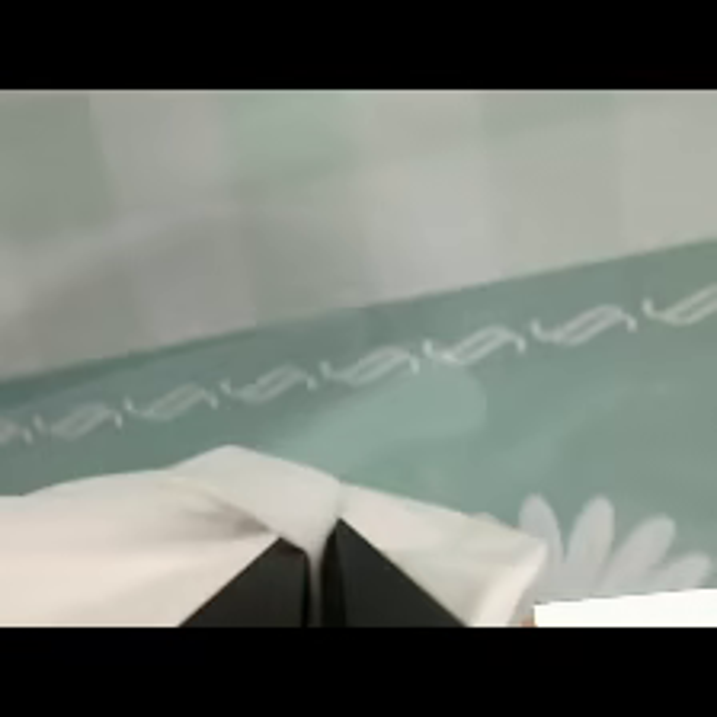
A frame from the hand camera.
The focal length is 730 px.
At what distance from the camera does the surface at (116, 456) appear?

Judging by eye, the surface at (116, 456) is 28.0 cm from the camera.

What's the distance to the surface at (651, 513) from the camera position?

Measured from the camera, the surface at (651, 513) is 27.0 cm away.

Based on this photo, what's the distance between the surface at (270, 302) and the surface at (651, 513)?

The straight-line distance between the surface at (270, 302) and the surface at (651, 513) is 15.9 cm.

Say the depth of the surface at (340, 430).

In camera coordinates, the surface at (340, 430) has a depth of 26.9 cm.

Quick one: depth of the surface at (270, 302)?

The distance from the camera to the surface at (270, 302) is 25.8 cm.

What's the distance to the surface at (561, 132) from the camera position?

The estimated depth of the surface at (561, 132) from the camera is 23.5 cm.

